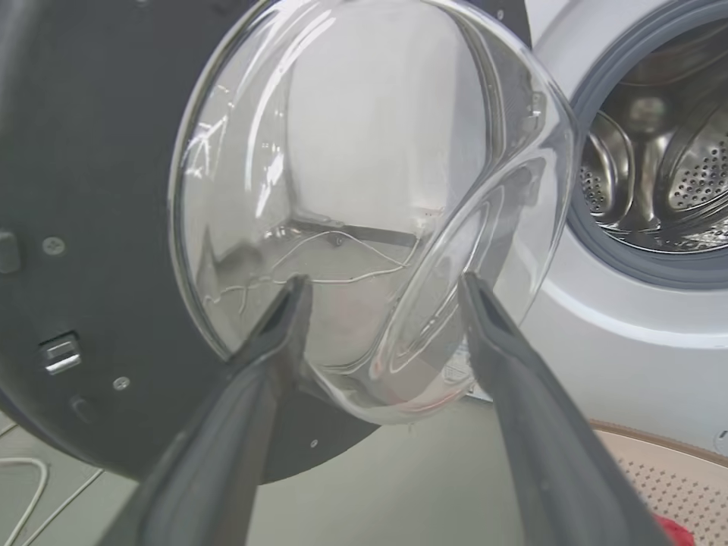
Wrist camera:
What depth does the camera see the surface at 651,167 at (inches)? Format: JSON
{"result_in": 27.5}
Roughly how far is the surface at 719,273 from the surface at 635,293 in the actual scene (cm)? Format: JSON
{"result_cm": 9.5}
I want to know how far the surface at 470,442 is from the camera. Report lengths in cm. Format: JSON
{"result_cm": 63.0}
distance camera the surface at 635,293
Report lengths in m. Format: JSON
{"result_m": 0.474}
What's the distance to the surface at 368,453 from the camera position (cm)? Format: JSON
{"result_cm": 63.5}
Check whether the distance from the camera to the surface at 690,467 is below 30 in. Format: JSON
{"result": true}
